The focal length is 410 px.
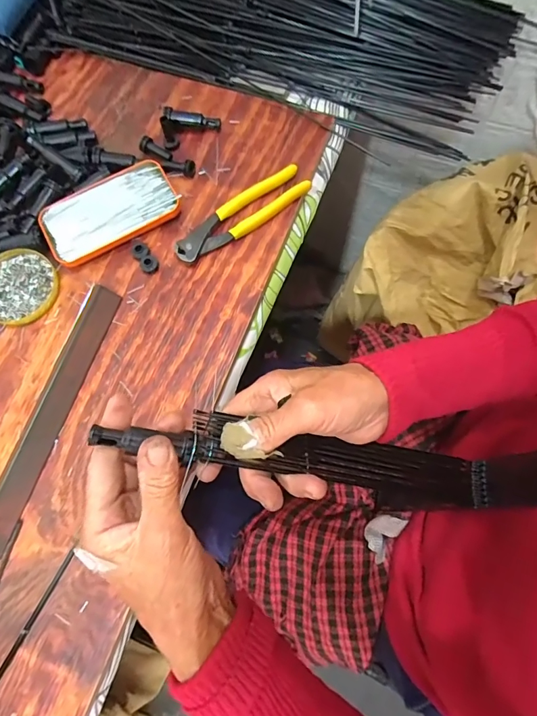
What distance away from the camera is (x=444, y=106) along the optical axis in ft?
1.678

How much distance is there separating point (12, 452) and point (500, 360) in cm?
43.5

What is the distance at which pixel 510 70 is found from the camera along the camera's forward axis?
57.8cm

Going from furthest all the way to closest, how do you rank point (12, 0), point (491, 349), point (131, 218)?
point (12, 0) > point (131, 218) > point (491, 349)

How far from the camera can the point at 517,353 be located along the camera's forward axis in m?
0.308

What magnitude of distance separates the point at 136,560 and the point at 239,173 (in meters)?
0.410

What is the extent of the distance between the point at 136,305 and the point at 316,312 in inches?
33.11

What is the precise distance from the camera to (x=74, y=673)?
1.113 feet

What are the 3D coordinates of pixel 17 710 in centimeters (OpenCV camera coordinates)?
(-20.3, 28.6, 33.3)

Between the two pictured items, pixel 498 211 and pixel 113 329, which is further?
pixel 498 211

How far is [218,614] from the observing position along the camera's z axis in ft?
0.855

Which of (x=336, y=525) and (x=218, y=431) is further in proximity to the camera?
(x=336, y=525)

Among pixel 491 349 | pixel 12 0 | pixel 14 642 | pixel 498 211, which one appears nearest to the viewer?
pixel 491 349

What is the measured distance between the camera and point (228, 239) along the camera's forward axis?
443 mm

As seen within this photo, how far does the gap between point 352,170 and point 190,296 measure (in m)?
0.594

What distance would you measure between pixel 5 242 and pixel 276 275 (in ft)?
0.982

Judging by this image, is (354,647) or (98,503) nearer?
(98,503)

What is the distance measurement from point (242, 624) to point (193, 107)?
0.546 metres

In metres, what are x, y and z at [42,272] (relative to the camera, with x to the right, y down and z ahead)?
(-0.244, -0.092, 0.444)

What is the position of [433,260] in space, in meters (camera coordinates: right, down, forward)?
(0.287, -0.170, 0.716)

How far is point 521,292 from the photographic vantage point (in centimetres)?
69.8

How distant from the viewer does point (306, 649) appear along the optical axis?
49.5 centimetres

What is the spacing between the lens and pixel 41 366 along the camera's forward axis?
0.420m
